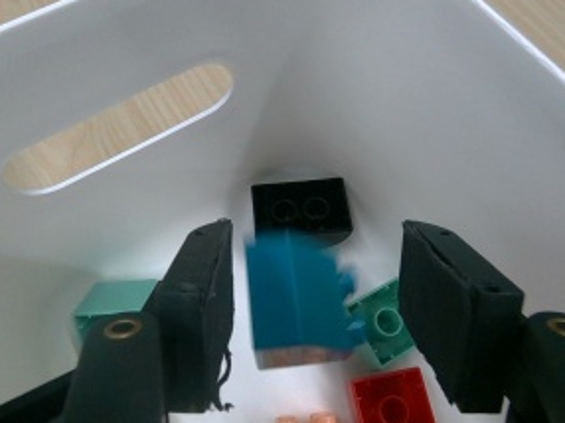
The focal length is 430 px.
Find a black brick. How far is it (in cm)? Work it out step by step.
Location: (303, 206)
Opposite edges: (255, 217), (348, 210)
Size in pixels = √((348 − 255)² + (217 − 210)²) = 93 px
Actual size ≈ 4.6 cm
Distance from the camera = focal length × actual size / size in pixels = 430 × 4.6 / 93 = 21.3 cm
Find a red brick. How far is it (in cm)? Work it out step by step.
Location: (394, 410)
Opposite edges: (357, 421), (429, 403)
Size in pixels = √((429 − 357)² + (421 − 403)²) = 74 px
Actual size ≈ 3.2 cm
Distance from the camera = focal length × actual size / size in pixels = 430 × 3.2 / 74 = 18.6 cm
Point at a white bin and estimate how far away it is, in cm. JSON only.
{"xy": [473, 115], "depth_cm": 12.3}
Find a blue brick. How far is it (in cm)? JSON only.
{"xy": [297, 305], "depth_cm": 13.6}
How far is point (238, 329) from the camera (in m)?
0.22
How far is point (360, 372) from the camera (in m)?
0.21
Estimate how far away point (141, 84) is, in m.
0.13
